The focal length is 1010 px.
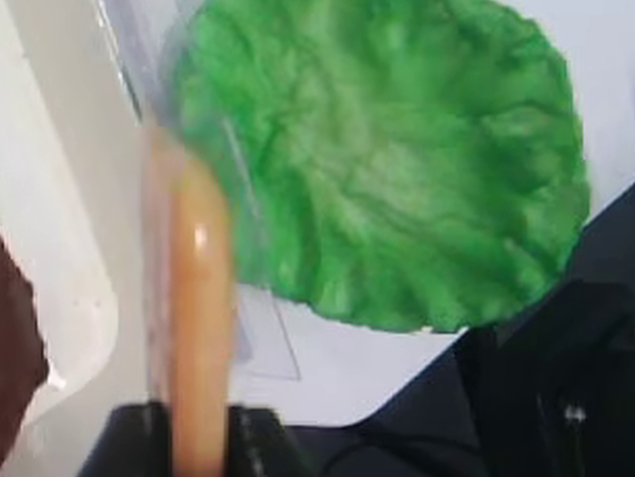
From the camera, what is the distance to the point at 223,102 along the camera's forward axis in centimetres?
28.1

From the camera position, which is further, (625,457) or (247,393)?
(625,457)

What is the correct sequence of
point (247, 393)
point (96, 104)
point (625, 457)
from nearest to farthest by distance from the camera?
point (96, 104), point (247, 393), point (625, 457)

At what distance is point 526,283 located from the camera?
0.882 ft

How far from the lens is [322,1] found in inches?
10.31

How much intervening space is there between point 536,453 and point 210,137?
23.0cm

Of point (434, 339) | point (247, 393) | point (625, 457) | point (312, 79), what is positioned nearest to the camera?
point (312, 79)

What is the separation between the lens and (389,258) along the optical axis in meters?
0.290

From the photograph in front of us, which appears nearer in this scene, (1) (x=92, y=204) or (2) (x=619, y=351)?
(1) (x=92, y=204)

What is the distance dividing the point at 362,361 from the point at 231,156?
113 millimetres

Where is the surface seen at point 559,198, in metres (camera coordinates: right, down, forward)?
(0.058, -0.010, 0.256)

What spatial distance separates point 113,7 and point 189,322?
0.180 meters

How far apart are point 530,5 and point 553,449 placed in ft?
0.594

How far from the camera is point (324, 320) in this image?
33.9 cm

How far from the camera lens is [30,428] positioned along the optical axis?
0.252 m

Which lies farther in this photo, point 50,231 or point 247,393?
point 247,393

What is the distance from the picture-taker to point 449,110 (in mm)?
259

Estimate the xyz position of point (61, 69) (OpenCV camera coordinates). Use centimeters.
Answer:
(-6.3, -4.2, 24.6)

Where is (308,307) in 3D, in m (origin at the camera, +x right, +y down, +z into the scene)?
(-0.003, 0.021, 0.311)

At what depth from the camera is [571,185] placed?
253mm

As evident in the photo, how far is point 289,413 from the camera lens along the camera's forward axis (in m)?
0.329

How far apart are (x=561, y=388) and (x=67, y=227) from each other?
252 millimetres

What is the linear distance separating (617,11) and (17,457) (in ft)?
1.168
